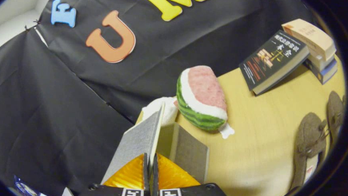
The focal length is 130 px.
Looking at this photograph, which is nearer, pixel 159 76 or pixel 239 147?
pixel 239 147

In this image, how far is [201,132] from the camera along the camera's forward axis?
0.421 metres

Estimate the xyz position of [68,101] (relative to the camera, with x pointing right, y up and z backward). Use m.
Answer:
(-0.751, -0.031, -0.699)

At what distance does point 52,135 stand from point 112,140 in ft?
1.603

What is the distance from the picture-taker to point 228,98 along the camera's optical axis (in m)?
0.460

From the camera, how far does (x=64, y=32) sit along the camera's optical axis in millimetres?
573

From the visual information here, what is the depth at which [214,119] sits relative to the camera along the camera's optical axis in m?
0.332

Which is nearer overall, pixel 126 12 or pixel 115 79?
pixel 126 12

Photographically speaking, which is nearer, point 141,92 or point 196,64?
point 196,64

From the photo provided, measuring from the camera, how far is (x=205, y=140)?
1.265 ft

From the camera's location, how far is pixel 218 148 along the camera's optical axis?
0.332 metres

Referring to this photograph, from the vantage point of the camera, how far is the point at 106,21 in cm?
54.2

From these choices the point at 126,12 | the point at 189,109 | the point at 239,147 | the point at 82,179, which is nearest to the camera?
the point at 239,147

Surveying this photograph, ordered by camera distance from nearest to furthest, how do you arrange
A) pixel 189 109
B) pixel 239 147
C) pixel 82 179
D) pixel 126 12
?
pixel 239 147
pixel 189 109
pixel 126 12
pixel 82 179

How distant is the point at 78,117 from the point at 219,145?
35.67 inches

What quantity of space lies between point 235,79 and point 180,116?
1.014 feet

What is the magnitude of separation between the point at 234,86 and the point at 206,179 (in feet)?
1.319

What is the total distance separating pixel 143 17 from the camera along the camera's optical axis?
52.3cm

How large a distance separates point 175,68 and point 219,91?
0.387 m

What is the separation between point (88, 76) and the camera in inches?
31.59

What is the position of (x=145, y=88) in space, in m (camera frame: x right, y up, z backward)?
(-0.183, 0.076, -0.817)

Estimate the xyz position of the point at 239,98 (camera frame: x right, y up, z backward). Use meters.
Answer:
(0.240, -0.001, -0.426)

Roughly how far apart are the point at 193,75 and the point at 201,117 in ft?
0.583
